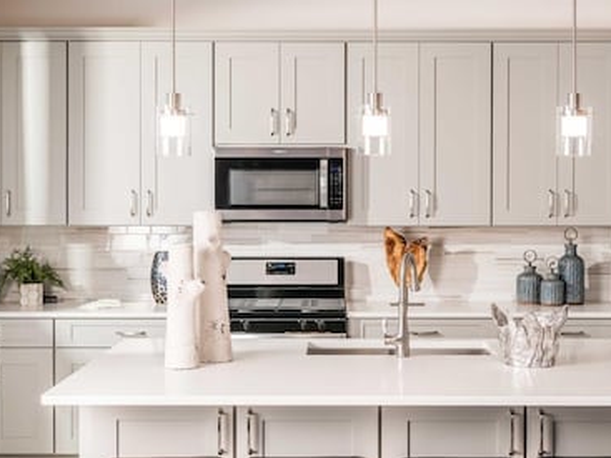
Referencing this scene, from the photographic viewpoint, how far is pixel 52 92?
5.49m

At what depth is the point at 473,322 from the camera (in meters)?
5.22

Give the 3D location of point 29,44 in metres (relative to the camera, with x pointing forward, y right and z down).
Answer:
(5.48, -1.46, -0.97)

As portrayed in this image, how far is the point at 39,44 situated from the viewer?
18.0 feet

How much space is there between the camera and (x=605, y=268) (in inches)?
224

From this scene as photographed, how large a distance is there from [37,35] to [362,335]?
2318 mm

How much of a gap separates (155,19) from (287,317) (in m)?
1.84

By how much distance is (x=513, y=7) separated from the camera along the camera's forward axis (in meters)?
5.66

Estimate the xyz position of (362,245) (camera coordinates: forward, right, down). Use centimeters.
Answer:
(577, 32, 9)

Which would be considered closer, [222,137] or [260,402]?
[260,402]

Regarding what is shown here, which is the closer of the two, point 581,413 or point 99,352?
point 581,413

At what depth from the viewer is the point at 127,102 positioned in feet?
18.0

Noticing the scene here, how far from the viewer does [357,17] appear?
570cm

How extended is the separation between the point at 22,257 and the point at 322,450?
2.89 meters

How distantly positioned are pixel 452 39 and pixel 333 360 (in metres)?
2.36

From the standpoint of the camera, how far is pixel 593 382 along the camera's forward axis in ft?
10.6

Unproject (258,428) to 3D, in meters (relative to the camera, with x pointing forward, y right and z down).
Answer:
(3.39, -0.15, 0.66)

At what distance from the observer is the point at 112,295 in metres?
5.82

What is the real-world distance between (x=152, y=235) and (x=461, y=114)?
6.08 feet

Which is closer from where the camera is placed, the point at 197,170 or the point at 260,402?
the point at 260,402

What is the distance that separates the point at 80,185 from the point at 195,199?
24.0 inches
